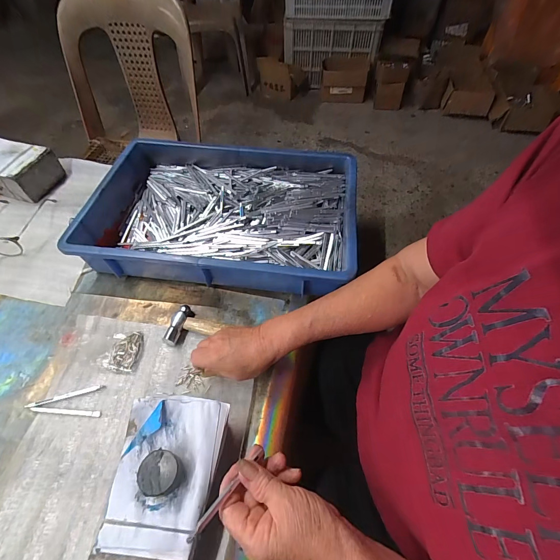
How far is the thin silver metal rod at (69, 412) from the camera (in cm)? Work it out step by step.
Opposite edges: (30, 410), (100, 414)
Actual span: about 8.9 cm
Span in the image = sqrt((100 - 30)^2 + (414 - 410)^2) = 70 px
Focal length: about 310 px
Distance from the camera = focal length * actual span / span in the image = 310 * 8.9 / 70 = 39.4 cm
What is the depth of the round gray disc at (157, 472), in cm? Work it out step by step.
Opposite edges: (160, 448), (160, 496)
Actual span: about 4.8 cm
Span in the image = 496 - 448 = 48 px
Distance from the camera = focal length * actual span / span in the image = 310 * 4.8 / 48 = 31.0 cm
